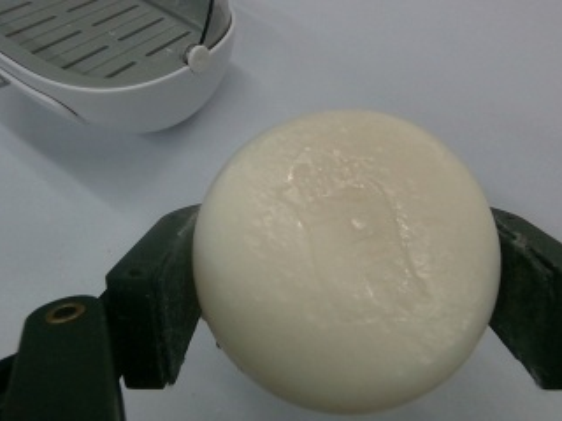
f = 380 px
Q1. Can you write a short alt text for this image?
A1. A dark gripper holds a round, cream-coloured object above a pale surface, with a white slotted container behind it.

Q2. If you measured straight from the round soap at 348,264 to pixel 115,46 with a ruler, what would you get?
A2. approx. 0.150 m

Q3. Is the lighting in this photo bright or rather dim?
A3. The lighting is rather dim and soft.

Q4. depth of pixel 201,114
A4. approx. 0.191 m

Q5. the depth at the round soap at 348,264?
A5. approx. 0.070 m

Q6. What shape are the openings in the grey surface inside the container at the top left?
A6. Long, narrow slots

